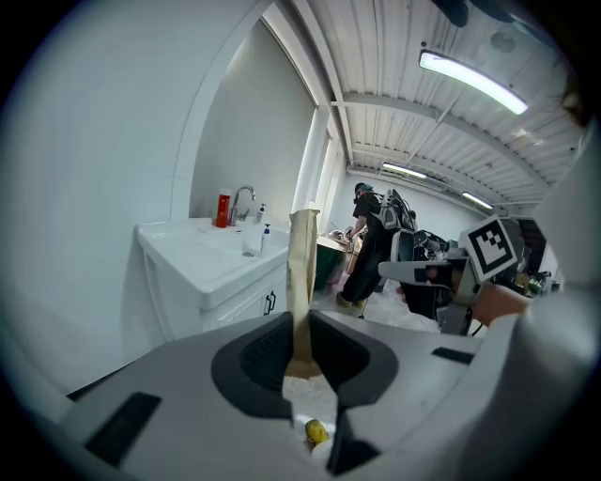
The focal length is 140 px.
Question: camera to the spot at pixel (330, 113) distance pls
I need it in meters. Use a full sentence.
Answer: From the lens, the spot at pixel (330, 113) is about 1.71 meters away.

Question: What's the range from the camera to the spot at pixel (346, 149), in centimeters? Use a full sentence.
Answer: In camera coordinates, the spot at pixel (346, 149) has a depth of 349 centimeters.

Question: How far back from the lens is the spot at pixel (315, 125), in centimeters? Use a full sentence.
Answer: The estimated depth of the spot at pixel (315, 125) from the camera is 177 centimeters.

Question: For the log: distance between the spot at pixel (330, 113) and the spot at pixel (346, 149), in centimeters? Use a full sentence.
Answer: The spot at pixel (330, 113) and the spot at pixel (346, 149) are 205 centimeters apart.

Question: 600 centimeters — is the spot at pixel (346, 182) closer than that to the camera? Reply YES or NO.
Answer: YES

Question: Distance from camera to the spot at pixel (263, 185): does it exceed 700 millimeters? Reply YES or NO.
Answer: YES

